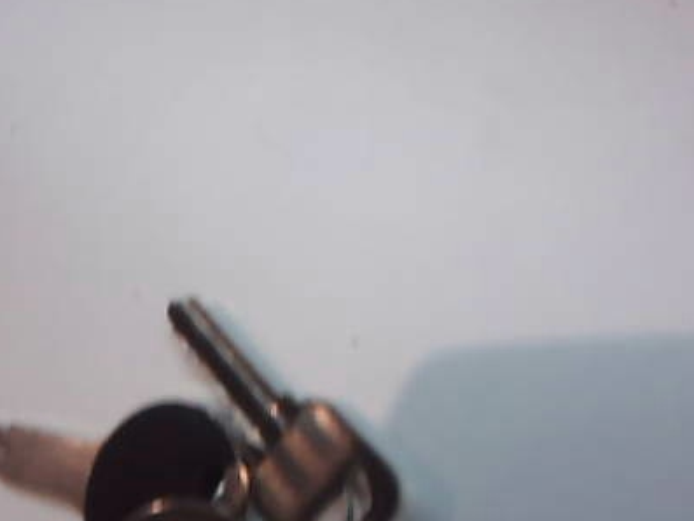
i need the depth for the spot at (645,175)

120 mm, roughly.

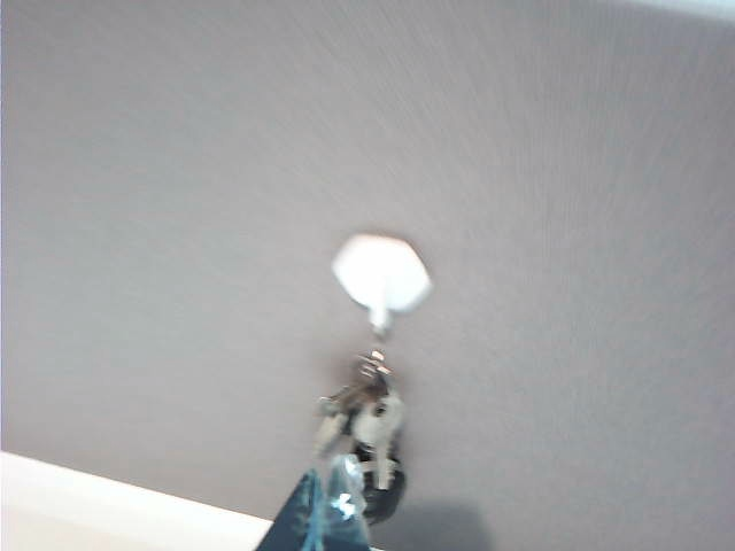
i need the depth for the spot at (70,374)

264 mm, roughly.

